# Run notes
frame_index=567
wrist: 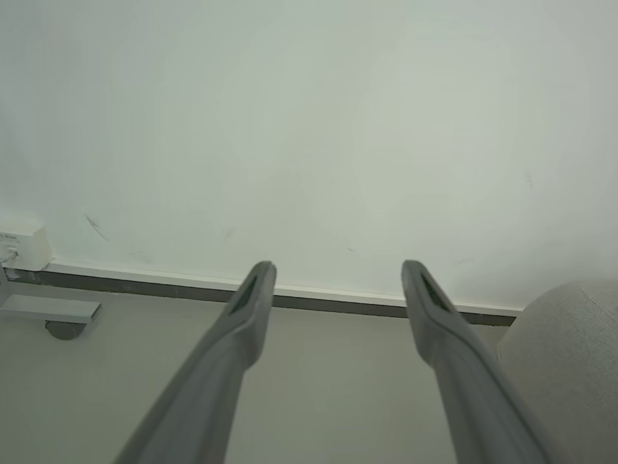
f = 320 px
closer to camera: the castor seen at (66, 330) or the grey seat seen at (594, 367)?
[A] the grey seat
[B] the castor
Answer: [A] the grey seat
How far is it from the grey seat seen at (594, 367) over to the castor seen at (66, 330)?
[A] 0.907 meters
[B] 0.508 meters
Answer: [A] 0.907 meters
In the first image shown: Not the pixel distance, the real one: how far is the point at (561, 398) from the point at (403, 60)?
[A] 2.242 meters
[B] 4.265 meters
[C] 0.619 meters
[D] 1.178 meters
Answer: [C] 0.619 meters
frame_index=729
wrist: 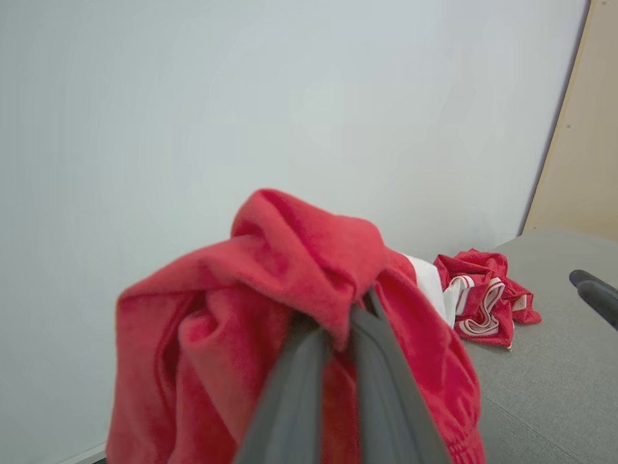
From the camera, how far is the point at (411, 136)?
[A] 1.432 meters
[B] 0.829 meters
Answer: [B] 0.829 meters
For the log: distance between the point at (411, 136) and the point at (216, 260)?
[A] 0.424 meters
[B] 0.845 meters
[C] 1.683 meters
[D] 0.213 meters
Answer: [B] 0.845 meters
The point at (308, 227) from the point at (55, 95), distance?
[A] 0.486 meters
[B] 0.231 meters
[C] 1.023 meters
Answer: [A] 0.486 meters
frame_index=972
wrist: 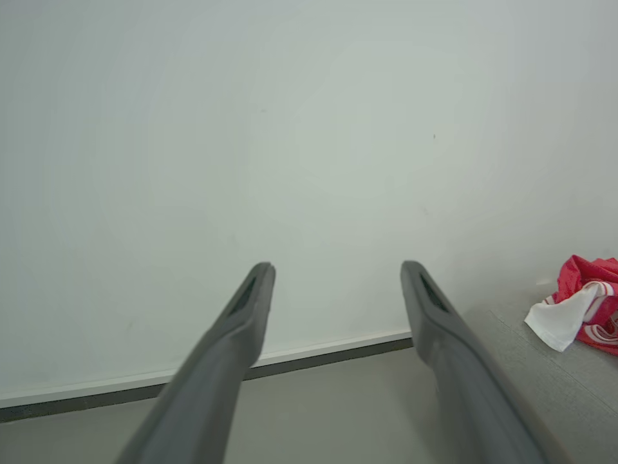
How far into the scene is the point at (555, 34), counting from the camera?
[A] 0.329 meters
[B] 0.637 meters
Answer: [B] 0.637 meters
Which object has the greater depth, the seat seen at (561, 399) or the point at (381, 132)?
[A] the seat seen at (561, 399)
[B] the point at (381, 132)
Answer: [B] the point at (381, 132)
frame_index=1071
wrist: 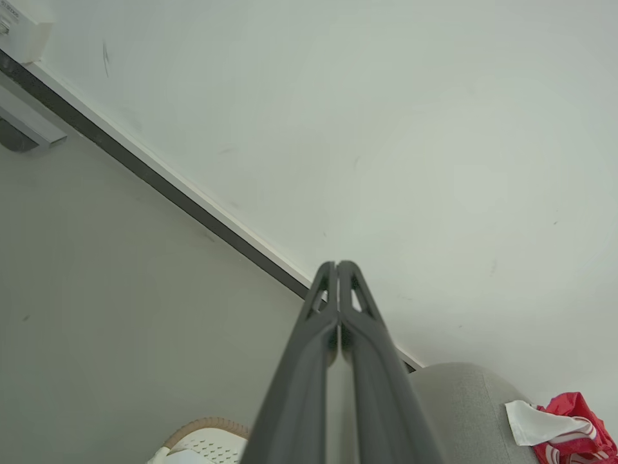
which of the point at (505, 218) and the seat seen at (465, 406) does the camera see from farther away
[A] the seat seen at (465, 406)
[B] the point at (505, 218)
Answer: [B] the point at (505, 218)
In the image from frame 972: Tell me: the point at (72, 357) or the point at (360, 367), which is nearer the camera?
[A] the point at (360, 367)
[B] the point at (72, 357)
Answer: [B] the point at (72, 357)
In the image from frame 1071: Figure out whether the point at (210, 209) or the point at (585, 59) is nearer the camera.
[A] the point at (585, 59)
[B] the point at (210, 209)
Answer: [A] the point at (585, 59)
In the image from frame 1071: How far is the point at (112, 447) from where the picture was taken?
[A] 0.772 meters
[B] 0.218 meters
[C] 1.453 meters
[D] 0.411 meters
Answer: [D] 0.411 meters
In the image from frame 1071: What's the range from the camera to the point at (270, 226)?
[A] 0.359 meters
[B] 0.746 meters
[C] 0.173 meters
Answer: [B] 0.746 meters
